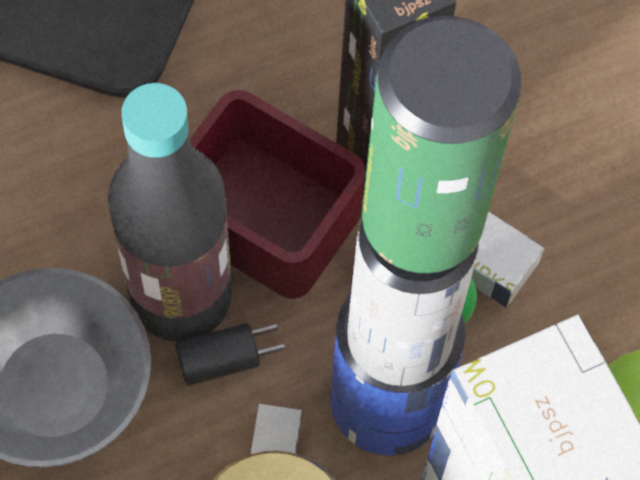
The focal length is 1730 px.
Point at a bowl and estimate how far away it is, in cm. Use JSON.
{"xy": [66, 366], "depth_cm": 99.2}
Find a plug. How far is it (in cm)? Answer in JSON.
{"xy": [221, 353], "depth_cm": 97.9}
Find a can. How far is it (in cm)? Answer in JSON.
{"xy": [437, 141], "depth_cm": 62.7}
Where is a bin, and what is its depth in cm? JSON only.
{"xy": [280, 191], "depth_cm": 103.9}
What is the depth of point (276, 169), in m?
1.04
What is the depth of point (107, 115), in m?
1.06
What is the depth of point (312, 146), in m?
1.00
